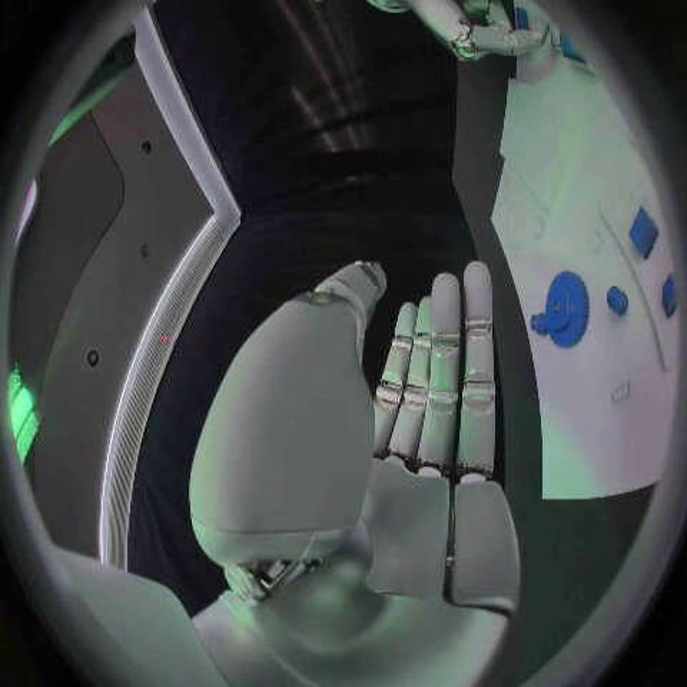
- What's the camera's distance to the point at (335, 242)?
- 88.5 cm
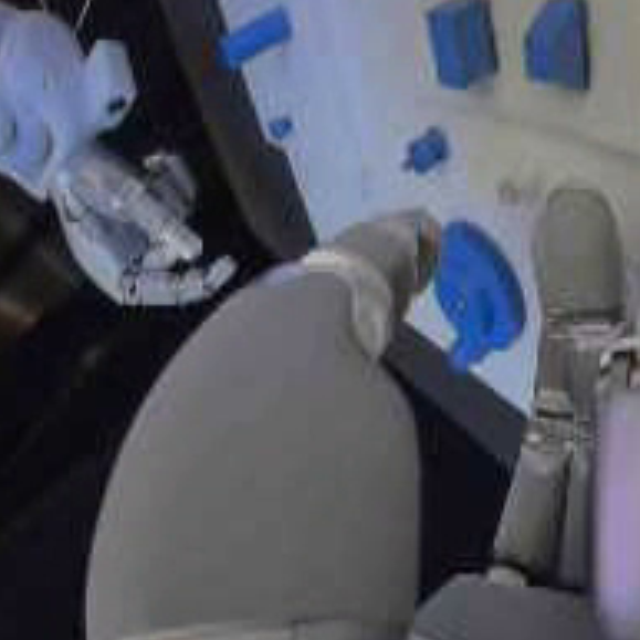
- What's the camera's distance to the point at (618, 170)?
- 11.7 cm
